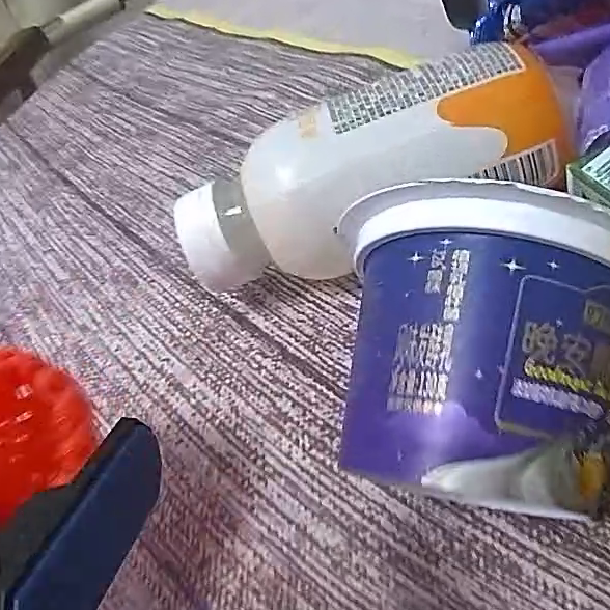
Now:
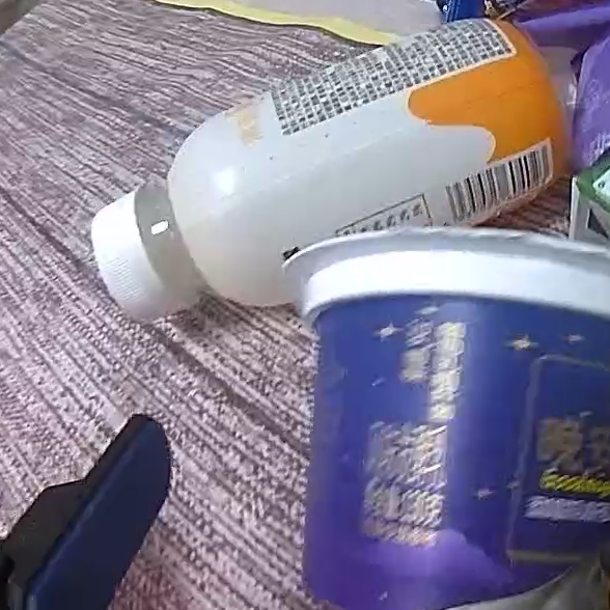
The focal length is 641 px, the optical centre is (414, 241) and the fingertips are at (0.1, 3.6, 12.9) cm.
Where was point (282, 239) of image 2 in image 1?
[335, 216]
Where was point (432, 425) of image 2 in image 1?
[443, 323]
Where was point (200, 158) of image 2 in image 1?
[266, 154]
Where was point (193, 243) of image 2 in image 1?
[261, 221]
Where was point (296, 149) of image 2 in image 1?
[346, 145]
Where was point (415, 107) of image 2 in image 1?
[442, 112]
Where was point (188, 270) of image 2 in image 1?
[256, 244]
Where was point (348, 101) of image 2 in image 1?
[388, 107]
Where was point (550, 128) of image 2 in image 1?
[555, 130]
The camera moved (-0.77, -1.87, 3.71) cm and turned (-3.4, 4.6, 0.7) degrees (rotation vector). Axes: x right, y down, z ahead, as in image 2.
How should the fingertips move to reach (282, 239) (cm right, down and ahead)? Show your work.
Match in image 1: (335, 216)
Lens distortion: small
With the camera's turn undone = (335, 216) rotated by (3.4, -4.6, -0.7) degrees = (281, 178)
Shift in y = 178 - 239 = -61 px
Pixels from centre = 178 - 241 = -63 px
Depth = (focal length × move down - pixels from centre × move ahead) / shift = (641 × (-1.87) - (-63) × 3.71) / (-61) = (-1198.67 - (-233.73)) / (-61) = -964.94 / (-61) = 15.8 cm
Right of the camera = (x - centre x) × depth / focal length = (282 - 414) × 15.8 / 641 = -3.3 cm
Down from the camera = (y - centre y) × depth / focal length = (239 - 241) × 15.8 / 641 = 0.0 cm
From the fingertips = (right, down, depth) - fingertips = (-3.3, 0.0, 15.8) - (0.1, 3.6, 12.9) = (-3.4, -3.6, 2.9) cm
Between the fingers? no
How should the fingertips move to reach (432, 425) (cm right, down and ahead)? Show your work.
Match in image 1: (443, 323)
Lens distortion: small
With the camera's turn undone = (443, 323) rotated by (3.4, -4.6, -0.7) degrees = (392, 284)
Shift in y = 284 - 425 = -141 px
Pixels from centre = 284 - 241 = 43 px
Depth = (focal length × move down - pixels from centre × move ahead) / shift = (641 × (-1.87) - 43 × 3.71) / (-141) = (-1198.67 - 159.53) / (-141) = -1358.2 / (-141) = 9.6 cm
Right of the camera = (x - centre x) × depth / focal length = (432 - 414) × 9.6 / 641 = 0.3 cm
Down from the camera = (y - centre y) × depth / focal length = (425 - 241) × 9.6 / 641 = 2.8 cm
From the fingertips = (right, down, depth) - fingertips = (0.3, 2.8, 9.6) - (0.1, 3.6, 12.9) = (0.2, -0.8, -3.3) cm
Between the fingers? maybe
